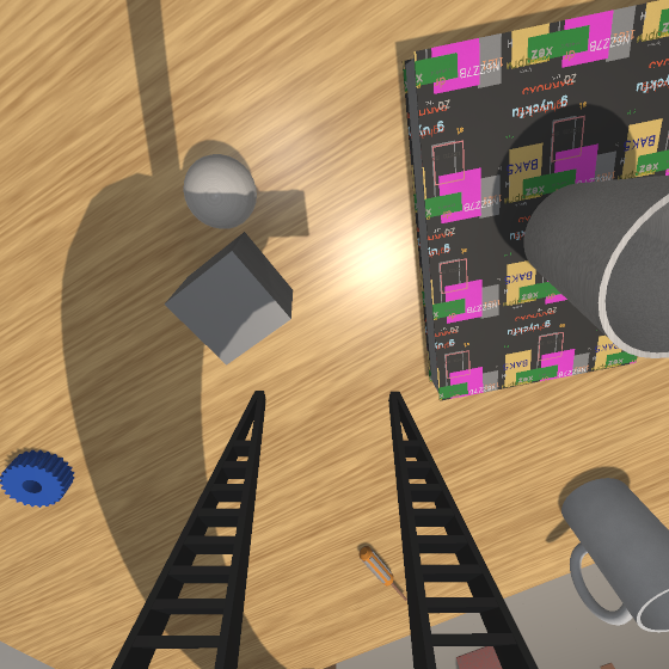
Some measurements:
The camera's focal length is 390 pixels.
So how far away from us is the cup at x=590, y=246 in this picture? Approx. 17.1 cm.
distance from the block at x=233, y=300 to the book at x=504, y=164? Approx. 17.1 cm.
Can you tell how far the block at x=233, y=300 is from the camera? Approx. 21.8 cm.
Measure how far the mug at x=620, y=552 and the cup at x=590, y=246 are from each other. Approx. 30.0 cm.
